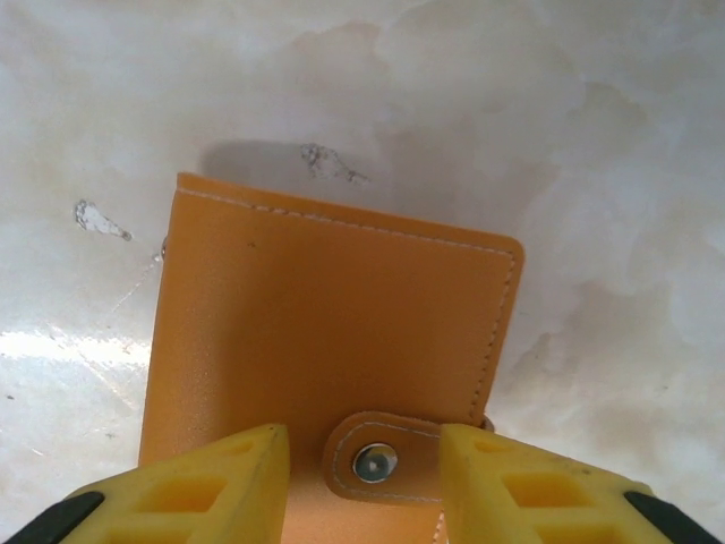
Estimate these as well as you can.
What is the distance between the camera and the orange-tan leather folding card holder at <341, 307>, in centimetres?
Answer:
8.9 cm
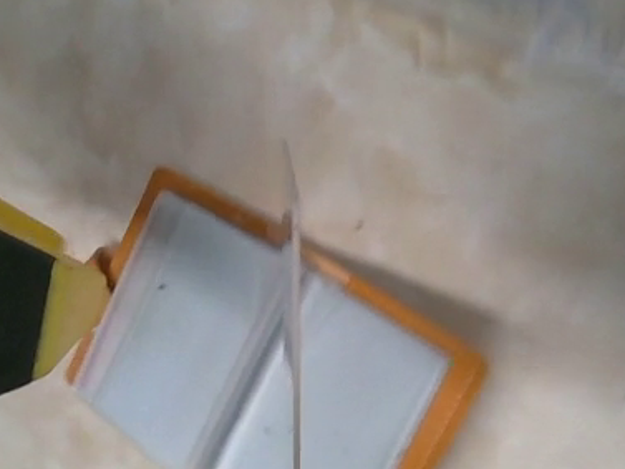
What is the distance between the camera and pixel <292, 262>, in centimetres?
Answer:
23.6 cm
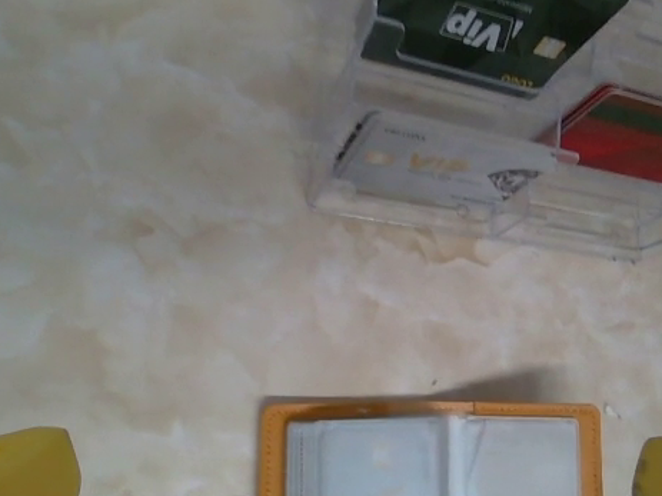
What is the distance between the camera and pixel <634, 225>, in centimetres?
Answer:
32.0 cm
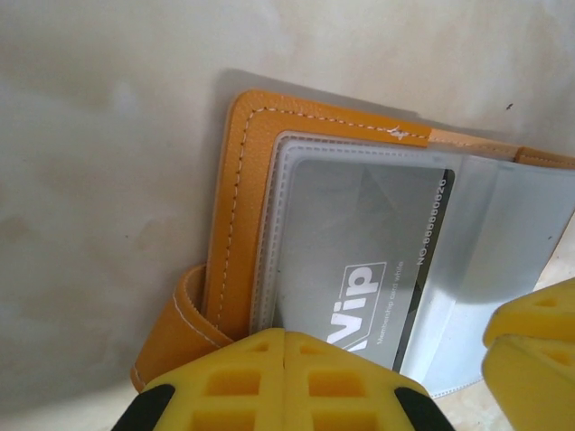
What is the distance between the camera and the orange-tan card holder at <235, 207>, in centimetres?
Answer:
8.0 cm
